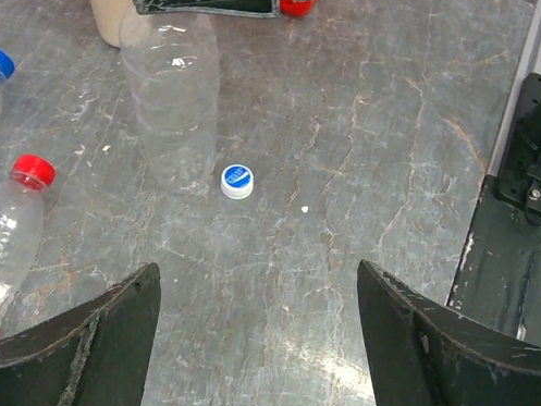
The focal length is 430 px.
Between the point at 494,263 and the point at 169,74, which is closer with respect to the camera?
the point at 169,74

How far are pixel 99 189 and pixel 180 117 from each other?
13.5cm

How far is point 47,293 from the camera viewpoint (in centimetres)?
34.3

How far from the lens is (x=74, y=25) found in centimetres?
49.8

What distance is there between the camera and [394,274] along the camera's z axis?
0.383 meters

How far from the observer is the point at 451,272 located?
389 mm

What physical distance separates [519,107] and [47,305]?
0.524m

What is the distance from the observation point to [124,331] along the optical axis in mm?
108

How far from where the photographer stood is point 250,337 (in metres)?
0.342

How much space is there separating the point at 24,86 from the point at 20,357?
458 millimetres

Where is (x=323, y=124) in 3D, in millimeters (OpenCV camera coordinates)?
(57, -83, 461)

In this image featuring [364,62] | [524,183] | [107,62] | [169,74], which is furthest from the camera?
[364,62]

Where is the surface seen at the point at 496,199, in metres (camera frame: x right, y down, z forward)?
(0.230, -0.003, 0.434)

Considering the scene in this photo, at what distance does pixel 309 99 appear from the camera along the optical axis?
1.566 feet

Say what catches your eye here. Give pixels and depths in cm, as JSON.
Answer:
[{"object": "blue logo", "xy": [236, 182], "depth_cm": 39.6}]

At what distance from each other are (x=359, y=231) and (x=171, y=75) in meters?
0.221

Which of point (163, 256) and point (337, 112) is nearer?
point (163, 256)

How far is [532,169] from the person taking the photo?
439 millimetres
